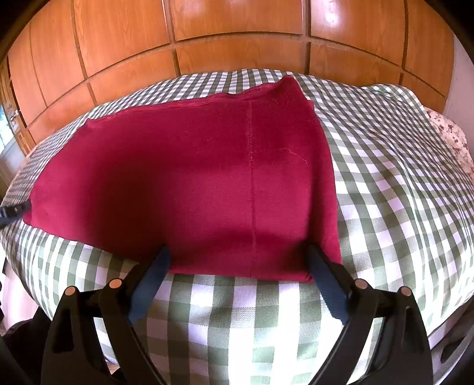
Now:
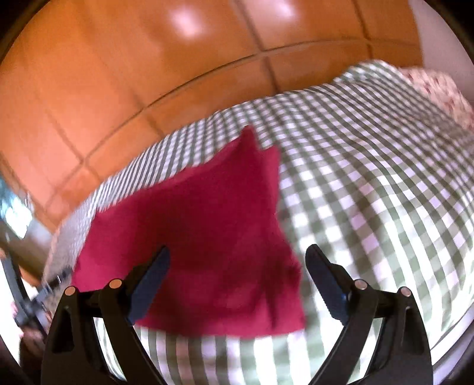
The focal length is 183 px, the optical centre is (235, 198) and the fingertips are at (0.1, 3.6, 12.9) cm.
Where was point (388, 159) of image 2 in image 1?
[402, 156]
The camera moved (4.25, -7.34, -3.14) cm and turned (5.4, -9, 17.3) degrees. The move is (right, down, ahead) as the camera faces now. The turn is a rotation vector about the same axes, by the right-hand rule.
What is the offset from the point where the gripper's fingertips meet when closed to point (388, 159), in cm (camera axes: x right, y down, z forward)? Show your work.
Match in image 1: (402, 156)
Lens distortion: too large to triangulate
Depth by eye ≈ 18.4 cm
Right of the camera ≈ 21.4 cm
Down from the camera ≈ -5.4 cm
Offset = (right, down, depth) − fingertips = (21.4, -5.4, 18.4) − (0.1, 3.6, 12.9) = (21.3, -9.0, 5.5) cm
Between the fingers? no
